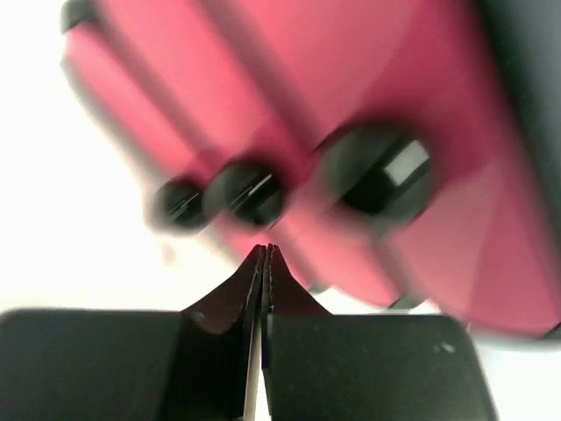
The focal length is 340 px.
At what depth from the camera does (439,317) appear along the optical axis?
3.5 cm

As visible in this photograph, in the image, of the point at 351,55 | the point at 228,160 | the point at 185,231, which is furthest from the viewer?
the point at 185,231

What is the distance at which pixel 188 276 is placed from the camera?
0.213 m

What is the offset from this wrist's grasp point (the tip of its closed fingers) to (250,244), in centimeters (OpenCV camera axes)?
(-1.1, 0.0, 4.8)

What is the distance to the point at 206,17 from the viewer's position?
10.2cm

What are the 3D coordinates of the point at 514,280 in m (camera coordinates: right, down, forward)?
(0.070, 0.019, 0.102)

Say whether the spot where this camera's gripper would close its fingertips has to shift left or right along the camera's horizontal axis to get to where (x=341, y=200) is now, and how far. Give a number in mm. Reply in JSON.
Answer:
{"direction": "right", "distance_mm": 21}

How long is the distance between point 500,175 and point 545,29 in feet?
0.103

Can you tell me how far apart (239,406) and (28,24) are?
200mm

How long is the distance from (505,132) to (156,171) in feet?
0.563

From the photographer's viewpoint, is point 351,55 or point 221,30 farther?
point 221,30

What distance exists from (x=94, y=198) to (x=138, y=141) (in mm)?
38

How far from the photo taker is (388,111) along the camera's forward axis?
8.5cm

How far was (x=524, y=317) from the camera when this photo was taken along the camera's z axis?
111 millimetres

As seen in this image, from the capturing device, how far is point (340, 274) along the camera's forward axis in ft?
0.539

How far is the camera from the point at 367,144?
8.0cm

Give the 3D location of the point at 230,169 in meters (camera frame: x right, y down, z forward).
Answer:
(-0.019, -0.017, 0.129)

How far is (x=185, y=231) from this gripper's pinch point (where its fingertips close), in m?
0.051

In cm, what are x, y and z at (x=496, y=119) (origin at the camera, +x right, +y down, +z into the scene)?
(4.7, -2.1, 7.4)

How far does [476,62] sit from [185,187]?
136mm

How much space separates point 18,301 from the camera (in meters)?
0.161

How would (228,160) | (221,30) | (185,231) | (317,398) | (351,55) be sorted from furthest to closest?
(185,231)
(228,160)
(221,30)
(351,55)
(317,398)

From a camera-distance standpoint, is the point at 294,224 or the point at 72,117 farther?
the point at 72,117

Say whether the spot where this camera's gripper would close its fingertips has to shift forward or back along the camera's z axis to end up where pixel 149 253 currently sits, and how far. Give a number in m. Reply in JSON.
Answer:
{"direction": "forward", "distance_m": 0.050}

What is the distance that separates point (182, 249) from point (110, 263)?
0.137 feet

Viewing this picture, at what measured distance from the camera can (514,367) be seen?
41.6 cm
